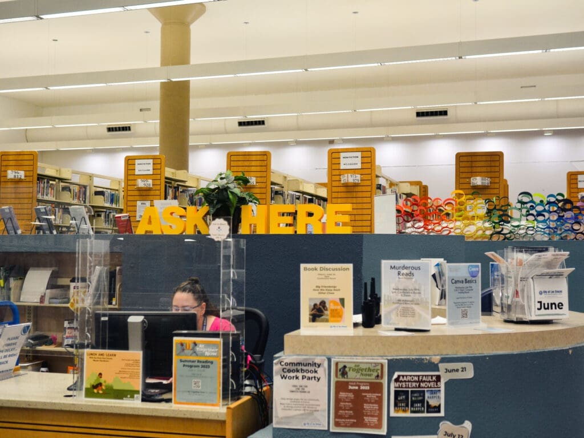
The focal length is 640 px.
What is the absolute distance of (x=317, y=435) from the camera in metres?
2.25

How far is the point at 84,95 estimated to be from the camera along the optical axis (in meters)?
14.8

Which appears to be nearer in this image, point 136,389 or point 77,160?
point 136,389

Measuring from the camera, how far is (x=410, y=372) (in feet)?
7.37

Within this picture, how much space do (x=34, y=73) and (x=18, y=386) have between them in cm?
1199

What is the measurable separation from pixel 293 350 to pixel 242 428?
49 cm

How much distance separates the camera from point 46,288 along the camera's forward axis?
505 centimetres

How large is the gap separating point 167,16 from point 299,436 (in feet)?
27.7

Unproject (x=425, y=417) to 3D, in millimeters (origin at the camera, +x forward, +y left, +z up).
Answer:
(2242, -464, -692)

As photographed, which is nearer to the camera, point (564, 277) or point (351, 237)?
point (564, 277)

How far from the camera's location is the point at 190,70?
836 cm

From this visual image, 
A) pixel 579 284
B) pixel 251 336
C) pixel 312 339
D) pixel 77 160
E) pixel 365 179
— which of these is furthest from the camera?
pixel 77 160

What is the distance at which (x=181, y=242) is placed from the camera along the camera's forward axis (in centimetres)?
293

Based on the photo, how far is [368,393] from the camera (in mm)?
2238

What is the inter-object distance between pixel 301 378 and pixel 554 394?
0.94 meters

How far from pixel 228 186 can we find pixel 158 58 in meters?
8.56

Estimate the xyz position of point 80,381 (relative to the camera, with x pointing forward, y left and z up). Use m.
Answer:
(2.74, 0.90, -0.69)

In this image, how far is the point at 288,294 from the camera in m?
4.11

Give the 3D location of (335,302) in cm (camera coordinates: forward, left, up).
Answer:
(245, -17, -32)

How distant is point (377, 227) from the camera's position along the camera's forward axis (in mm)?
4160

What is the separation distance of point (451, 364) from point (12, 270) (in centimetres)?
388

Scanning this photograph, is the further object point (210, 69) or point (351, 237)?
point (210, 69)

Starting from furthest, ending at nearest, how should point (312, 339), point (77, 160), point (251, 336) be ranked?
point (77, 160) → point (251, 336) → point (312, 339)
